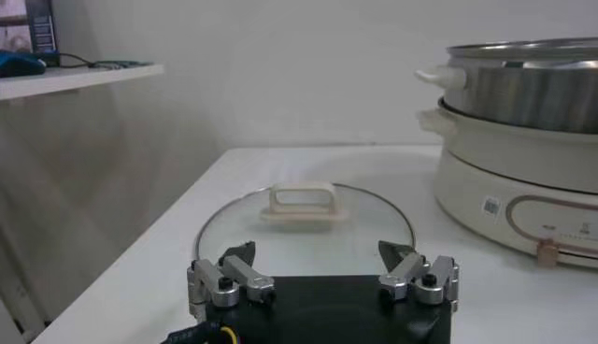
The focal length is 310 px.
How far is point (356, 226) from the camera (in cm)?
42.0
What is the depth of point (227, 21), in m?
0.68
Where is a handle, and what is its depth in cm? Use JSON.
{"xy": [447, 77], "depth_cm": 36.5}
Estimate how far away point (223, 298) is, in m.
0.15
